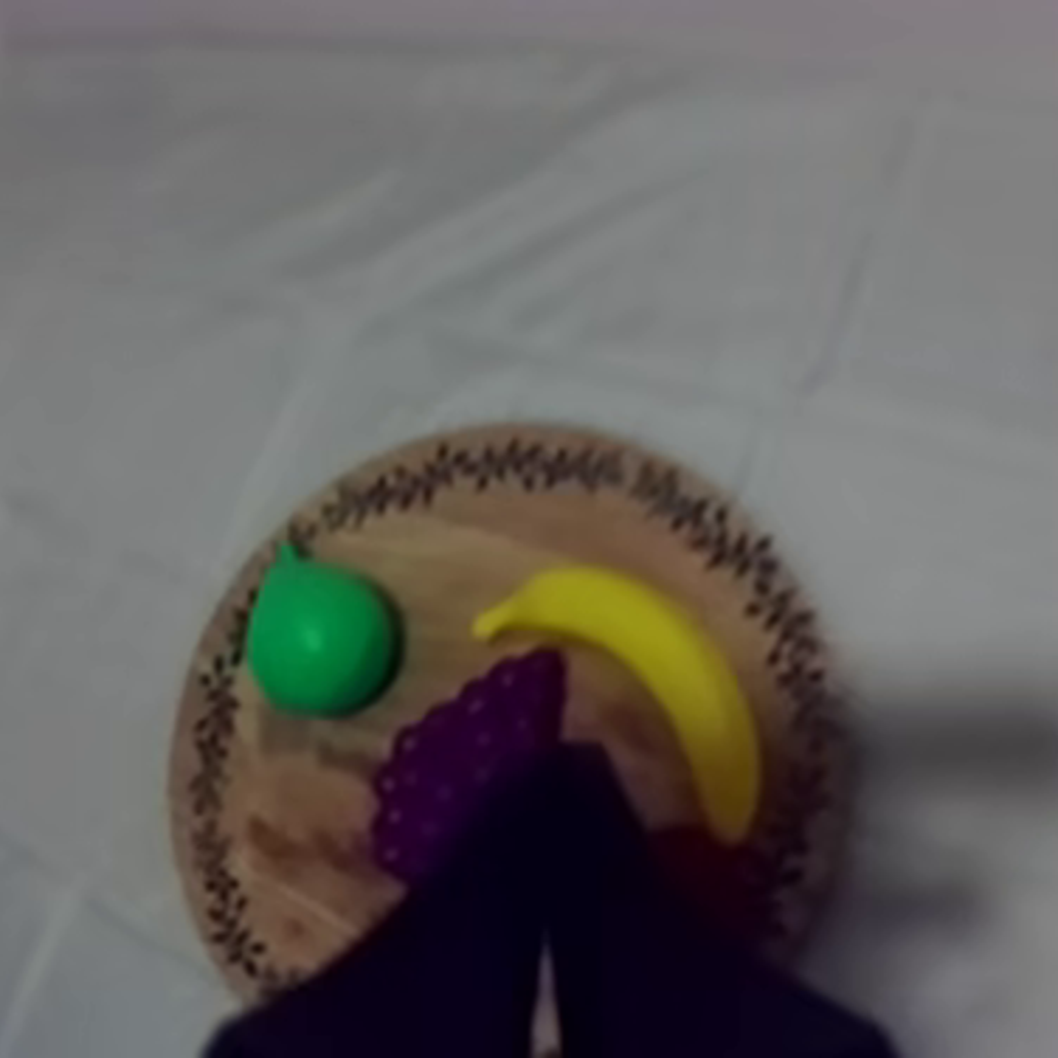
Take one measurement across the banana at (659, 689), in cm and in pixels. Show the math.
Real size: about 12.3 cm
Endpoints: (531, 581), (761, 775)
Size in the image = sqrt((761 - 531)^2 + (775 - 581)^2) = 301 px
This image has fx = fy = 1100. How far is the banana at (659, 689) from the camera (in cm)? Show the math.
Depth = focal length * real size / size in the image = 1100 * 12.3 / 301 = 45.0 cm
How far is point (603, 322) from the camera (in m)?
0.52
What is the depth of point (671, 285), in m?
0.52
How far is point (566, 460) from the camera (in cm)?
48.7
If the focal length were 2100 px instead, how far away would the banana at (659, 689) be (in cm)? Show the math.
Depth = focal length * real size / size in the image = 2100 * 12.3 / 301 = 85.8 cm
